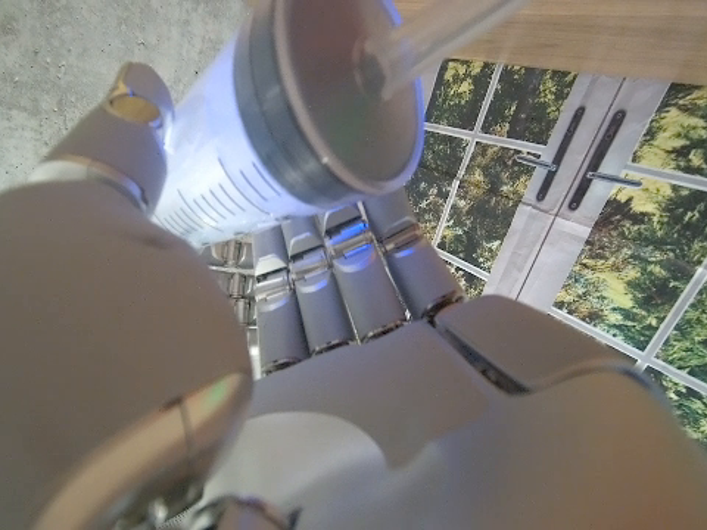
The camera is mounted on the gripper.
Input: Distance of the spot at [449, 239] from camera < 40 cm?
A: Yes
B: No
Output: B
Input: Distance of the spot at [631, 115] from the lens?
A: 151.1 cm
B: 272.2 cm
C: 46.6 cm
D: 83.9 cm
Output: C
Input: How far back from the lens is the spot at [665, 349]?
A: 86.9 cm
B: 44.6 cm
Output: B
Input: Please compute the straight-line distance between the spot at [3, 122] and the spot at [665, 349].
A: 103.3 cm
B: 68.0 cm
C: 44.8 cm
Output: A
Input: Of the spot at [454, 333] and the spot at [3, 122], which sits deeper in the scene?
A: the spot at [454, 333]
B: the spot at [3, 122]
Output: B
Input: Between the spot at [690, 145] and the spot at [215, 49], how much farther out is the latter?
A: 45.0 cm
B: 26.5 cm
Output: B
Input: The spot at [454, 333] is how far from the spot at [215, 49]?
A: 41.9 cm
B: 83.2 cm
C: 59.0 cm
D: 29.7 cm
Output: B
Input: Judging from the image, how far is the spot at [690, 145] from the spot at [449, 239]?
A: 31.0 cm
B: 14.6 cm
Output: A
